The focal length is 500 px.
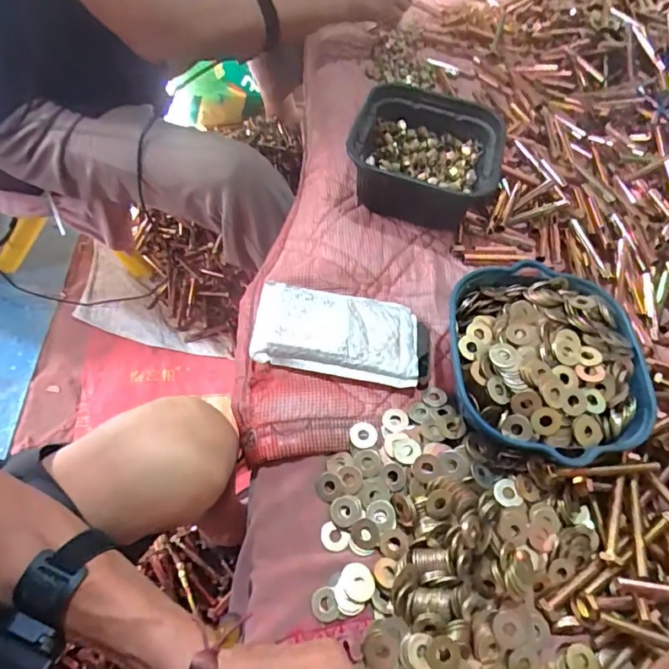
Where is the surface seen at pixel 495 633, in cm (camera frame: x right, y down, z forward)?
(12.4, 23.1, 38.6)

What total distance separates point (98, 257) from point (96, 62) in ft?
1.575

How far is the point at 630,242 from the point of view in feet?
2.072

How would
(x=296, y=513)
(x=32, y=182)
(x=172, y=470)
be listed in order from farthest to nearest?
1. (x=32, y=182)
2. (x=296, y=513)
3. (x=172, y=470)

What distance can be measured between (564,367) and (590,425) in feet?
0.178

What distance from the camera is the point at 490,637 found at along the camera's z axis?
0.385m

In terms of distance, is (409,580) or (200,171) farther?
(200,171)

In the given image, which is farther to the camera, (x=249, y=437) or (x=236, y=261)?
(x=236, y=261)

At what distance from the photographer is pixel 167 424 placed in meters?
0.398

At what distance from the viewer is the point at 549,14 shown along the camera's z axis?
2.911 ft

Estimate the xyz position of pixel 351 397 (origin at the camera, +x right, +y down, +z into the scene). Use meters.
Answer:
(0.017, 0.061, 0.482)

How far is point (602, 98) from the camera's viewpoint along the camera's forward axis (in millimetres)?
765

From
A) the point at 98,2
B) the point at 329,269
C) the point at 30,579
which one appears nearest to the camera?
the point at 30,579

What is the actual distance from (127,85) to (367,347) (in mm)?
522

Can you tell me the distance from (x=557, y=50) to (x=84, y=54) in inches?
29.67

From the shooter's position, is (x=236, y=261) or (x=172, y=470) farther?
(x=236, y=261)

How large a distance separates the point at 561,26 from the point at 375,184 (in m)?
0.587

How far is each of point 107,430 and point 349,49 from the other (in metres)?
0.763

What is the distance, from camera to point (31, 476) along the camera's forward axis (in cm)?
38.8

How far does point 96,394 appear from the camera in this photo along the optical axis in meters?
0.942

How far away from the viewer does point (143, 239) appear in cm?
107.7

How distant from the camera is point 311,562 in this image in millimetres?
415

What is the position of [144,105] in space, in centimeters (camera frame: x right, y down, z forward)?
(-28.2, -34.0, 74.0)
